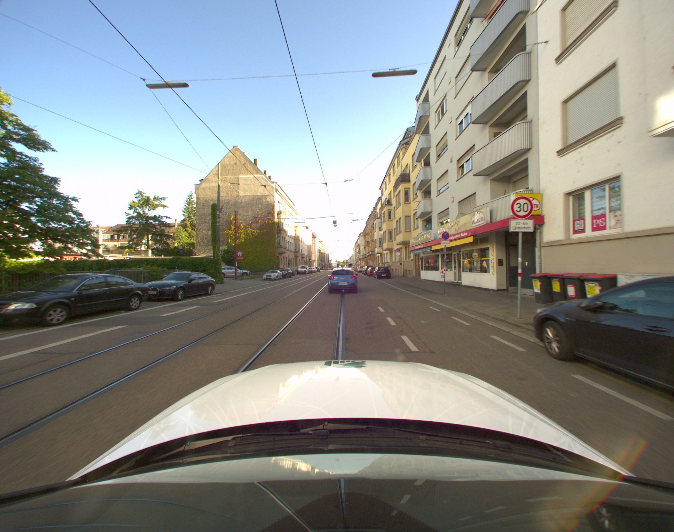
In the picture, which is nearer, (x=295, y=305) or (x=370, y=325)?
(x=370, y=325)

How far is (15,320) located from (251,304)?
6.40 meters

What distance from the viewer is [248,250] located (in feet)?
150

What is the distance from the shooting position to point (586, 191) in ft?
26.4

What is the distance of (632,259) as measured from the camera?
21.7 feet

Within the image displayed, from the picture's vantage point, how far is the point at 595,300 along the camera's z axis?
11.6 feet

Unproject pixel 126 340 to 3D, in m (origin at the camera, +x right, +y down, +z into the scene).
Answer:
(-4.82, 1.69, 5.66)

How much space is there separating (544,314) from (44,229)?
1737 cm

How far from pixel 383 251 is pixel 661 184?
1699 inches

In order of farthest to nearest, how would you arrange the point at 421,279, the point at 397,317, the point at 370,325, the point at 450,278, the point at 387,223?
the point at 387,223
the point at 421,279
the point at 450,278
the point at 397,317
the point at 370,325

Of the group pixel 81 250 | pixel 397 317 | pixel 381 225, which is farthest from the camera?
pixel 381 225

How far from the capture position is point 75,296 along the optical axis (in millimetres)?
7869

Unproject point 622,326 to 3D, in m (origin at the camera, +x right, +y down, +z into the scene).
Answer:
(3.41, 0.75, 3.06)

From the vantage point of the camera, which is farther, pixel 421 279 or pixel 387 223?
pixel 387 223

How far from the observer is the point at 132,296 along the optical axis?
10.1 metres

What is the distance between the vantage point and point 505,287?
12573 millimetres

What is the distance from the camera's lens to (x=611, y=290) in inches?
132

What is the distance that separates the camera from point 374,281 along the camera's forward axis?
89.9ft

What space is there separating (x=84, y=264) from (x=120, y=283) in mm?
21130

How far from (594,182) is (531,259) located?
13.1 feet

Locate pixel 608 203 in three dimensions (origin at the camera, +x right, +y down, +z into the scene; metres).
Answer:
(7.90, -1.80, 7.48)

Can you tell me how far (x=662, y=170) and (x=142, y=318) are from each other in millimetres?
14805

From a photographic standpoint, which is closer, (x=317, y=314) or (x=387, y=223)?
(x=317, y=314)
